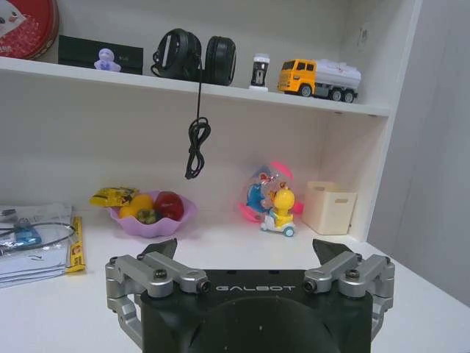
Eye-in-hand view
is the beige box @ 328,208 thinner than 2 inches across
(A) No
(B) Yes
(A) No

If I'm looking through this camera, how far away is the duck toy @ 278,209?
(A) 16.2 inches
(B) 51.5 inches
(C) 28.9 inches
(C) 28.9 inches

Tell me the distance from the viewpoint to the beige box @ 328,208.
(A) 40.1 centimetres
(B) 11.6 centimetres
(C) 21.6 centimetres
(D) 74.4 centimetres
(D) 74.4 centimetres

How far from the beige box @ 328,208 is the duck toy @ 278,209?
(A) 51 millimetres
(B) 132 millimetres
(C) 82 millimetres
(B) 132 millimetres

